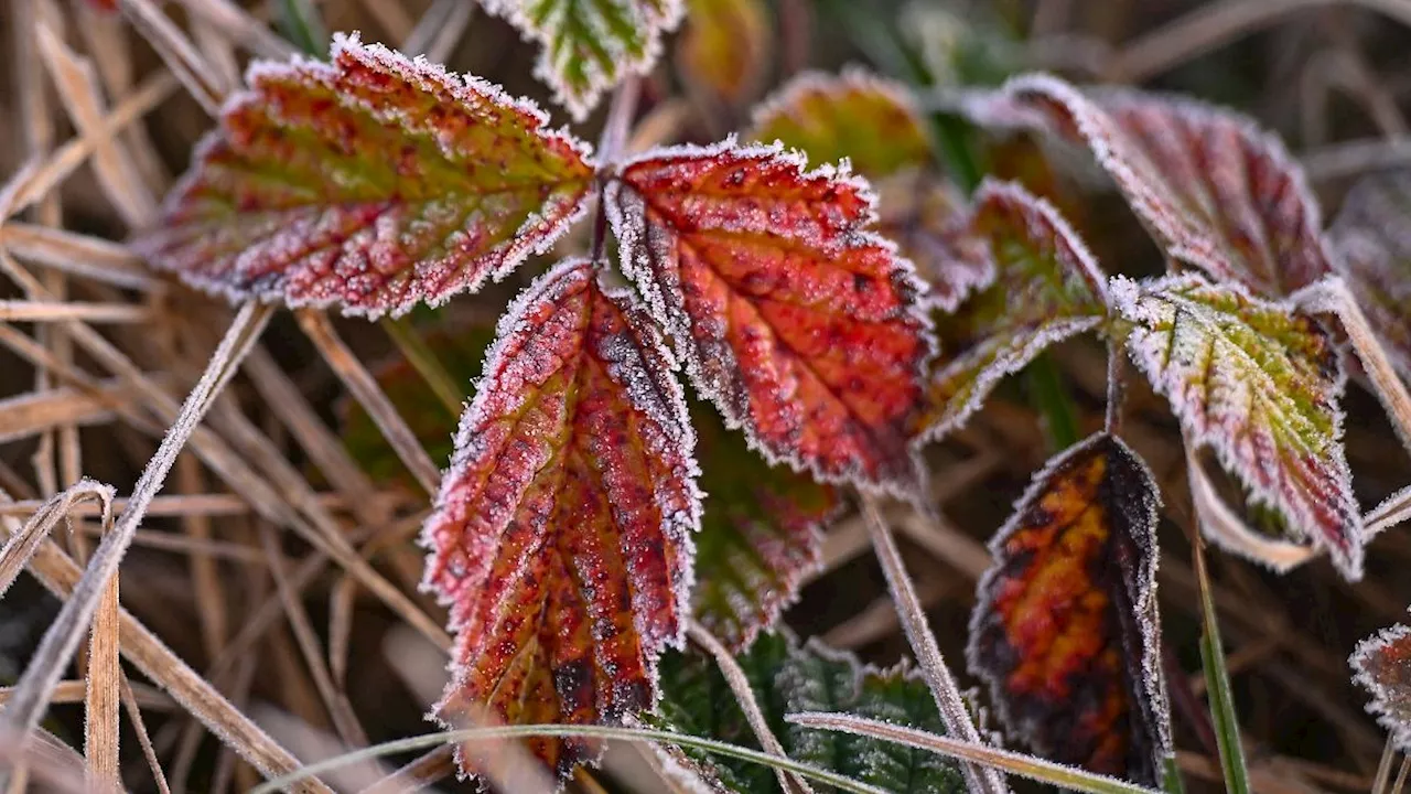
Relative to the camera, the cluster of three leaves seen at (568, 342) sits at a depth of 16.9 cm.
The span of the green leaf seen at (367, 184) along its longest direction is 5.1 cm.
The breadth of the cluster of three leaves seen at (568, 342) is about 8.5 cm.
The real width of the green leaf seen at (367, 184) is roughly 3.2 cm.
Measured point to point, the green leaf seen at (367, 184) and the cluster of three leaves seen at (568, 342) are 3.5 cm apart.
